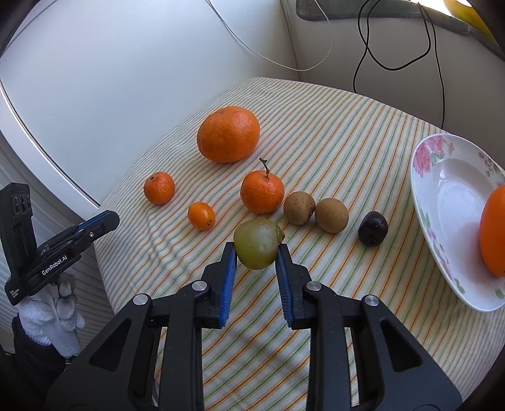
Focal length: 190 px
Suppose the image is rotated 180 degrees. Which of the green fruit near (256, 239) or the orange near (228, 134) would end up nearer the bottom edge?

The orange

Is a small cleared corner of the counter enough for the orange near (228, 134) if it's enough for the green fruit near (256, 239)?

No

